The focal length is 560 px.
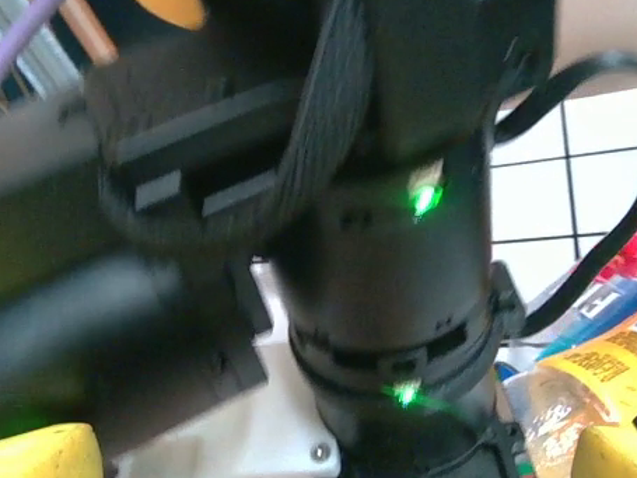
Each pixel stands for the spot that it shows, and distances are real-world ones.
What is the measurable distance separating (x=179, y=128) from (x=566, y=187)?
0.444 meters

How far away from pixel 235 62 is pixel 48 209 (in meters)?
0.038

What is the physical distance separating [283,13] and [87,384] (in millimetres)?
67

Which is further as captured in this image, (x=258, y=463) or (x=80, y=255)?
(x=258, y=463)

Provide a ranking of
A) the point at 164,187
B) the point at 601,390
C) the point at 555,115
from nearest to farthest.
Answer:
the point at 164,187
the point at 601,390
the point at 555,115

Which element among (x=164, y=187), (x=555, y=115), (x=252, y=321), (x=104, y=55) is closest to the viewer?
(x=164, y=187)

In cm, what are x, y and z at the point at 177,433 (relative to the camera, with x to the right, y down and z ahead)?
(-4.7, 6.4, 18.2)

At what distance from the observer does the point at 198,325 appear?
0.096 m

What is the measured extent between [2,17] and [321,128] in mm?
777

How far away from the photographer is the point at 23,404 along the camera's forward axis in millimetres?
90

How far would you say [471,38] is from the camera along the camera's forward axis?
0.072 metres

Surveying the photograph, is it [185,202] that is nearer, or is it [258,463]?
[185,202]

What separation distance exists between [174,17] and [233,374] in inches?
25.92

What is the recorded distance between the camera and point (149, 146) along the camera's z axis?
0.082 metres

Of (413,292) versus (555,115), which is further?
(555,115)

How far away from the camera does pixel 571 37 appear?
1.867 feet

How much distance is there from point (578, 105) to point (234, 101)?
535 mm

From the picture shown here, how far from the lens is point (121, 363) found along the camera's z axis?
9.3 centimetres

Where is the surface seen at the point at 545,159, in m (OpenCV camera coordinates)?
(0.205, -0.072, 0.497)

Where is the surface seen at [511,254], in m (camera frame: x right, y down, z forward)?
(0.152, 0.012, 0.432)

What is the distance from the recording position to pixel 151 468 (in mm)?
167

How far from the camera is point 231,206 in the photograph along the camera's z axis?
8.9cm

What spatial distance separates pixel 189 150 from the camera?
83 mm
